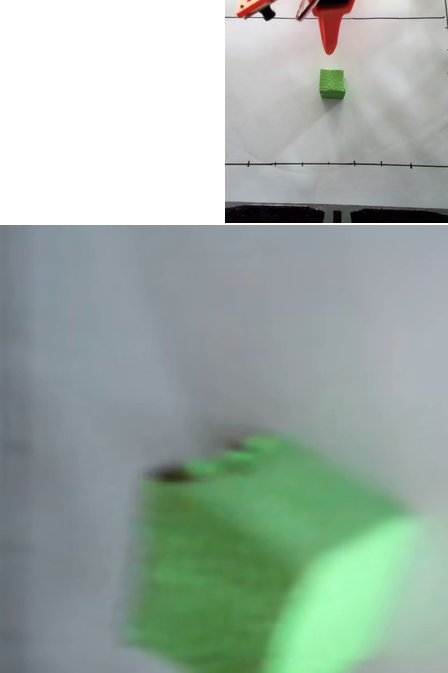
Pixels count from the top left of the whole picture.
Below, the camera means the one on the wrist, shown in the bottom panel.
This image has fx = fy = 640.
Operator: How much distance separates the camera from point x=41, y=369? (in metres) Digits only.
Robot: 0.157
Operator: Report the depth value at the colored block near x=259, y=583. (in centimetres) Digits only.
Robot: 8.8
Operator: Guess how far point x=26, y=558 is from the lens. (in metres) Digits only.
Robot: 0.180
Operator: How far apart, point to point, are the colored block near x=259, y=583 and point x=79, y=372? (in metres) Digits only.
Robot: 0.078
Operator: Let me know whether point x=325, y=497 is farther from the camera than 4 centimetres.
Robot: Yep.
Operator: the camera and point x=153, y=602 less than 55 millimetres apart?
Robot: Nope.
